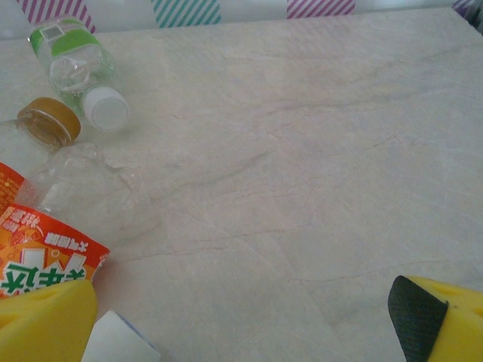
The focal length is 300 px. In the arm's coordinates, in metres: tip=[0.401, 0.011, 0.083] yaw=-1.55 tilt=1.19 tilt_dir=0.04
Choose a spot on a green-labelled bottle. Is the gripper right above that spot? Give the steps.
Green-labelled bottle: at (76, 63)
Where the gripper would land: (251, 348)
Error right in the image ≈ -0.134 m
Error up in the image ≈ 0.197 m
Image right, in the arm's axes = (cos(yaw), sin(yaw)) = (cos(-1.55), sin(-1.55)) = (0.021, -1.000)
Image up, in the arm's axes = (-sin(yaw), cos(yaw)) = (1.000, 0.021)
Move = error right * image right + error up * image up = -0.134 * (0.021, -1.000) + 0.197 * (1.000, 0.021) = (0.194, 0.138) m
Target = tip + move = (0.401, 0.011) + (0.194, 0.138) = (0.595, 0.149) m
Length of the move = sqrt(0.194^2 + 0.138^2) = 0.238 m
Lined up (within 0.02 m)? 0.238 >= 0.02, so no
